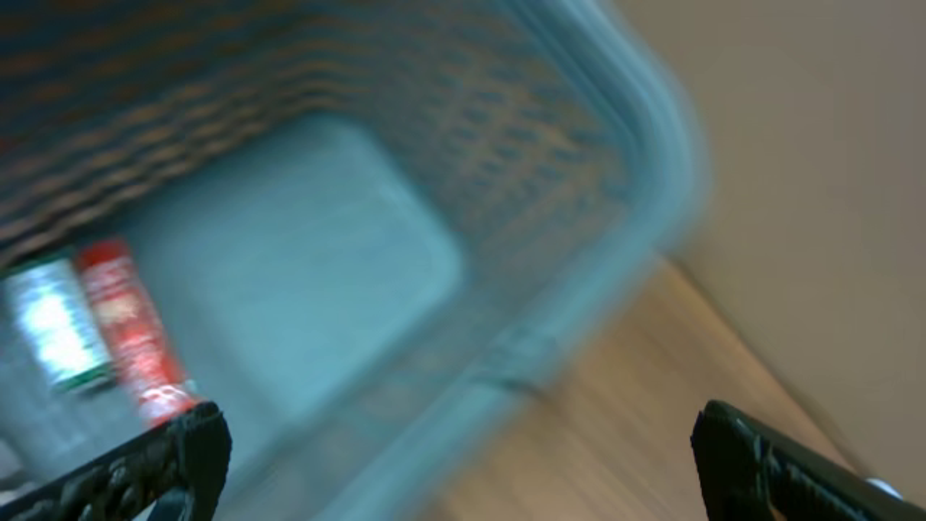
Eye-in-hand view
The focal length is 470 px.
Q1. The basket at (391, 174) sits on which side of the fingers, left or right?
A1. Left.

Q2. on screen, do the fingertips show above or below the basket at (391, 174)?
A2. Below.

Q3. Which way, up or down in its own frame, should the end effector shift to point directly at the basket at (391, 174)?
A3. Down.

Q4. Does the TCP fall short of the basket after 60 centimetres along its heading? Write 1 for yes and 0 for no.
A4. 0

